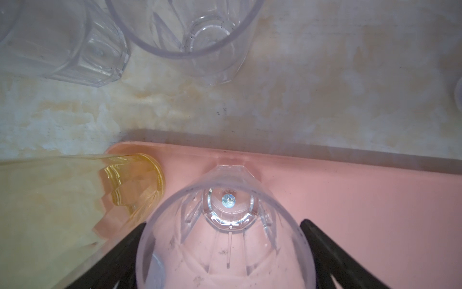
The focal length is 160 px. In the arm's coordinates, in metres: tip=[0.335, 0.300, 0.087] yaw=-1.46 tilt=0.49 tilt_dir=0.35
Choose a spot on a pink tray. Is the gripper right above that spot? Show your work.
Pink tray: pixel (388, 213)
Spot straight below the gripper: (231, 191)
Error right in the picture: about 0.148 m
Error up in the picture: about -0.016 m
Picture right, in the arm's axes = (cos(yaw), sin(yaw)) = (cos(-1.46), sin(-1.46)) = (0.111, -0.994)
Picture up, in the arm's axes = (-sin(yaw), cos(yaw)) = (0.994, 0.111)
Move = error right * picture right + error up * picture up = 0.148 * (0.111, -0.994) + (-0.016) * (0.994, 0.111) = (0.001, -0.149) m
New position = tip + move = (0.335, 0.300) + (0.001, -0.149) = (0.336, 0.151) m
Length of the move = sqrt(0.001^2 + (-0.149)^2) = 0.149 m
Lined up (within 0.02 m)? 0.149 >= 0.02, so no
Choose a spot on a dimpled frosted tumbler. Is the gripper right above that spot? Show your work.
Dimpled frosted tumbler: pixel (199, 33)
Spot straight below the gripper: (231, 191)
Error right in the picture: about -0.031 m
Error up in the picture: about 0.149 m
Picture right, in the arm's axes = (cos(yaw), sin(yaw)) = (cos(-1.46), sin(-1.46)) = (0.111, -0.994)
Picture up, in the arm's axes = (-sin(yaw), cos(yaw)) = (0.994, 0.111)
Move = error right * picture right + error up * picture up = -0.031 * (0.111, -0.994) + 0.149 * (0.994, 0.111) = (0.145, 0.047) m
New position = tip + move = (0.335, 0.300) + (0.145, 0.047) = (0.480, 0.347) m
Length of the move = sqrt(0.145^2 + 0.047^2) = 0.152 m
Lined up (within 0.02 m)? 0.152 >= 0.02, so no
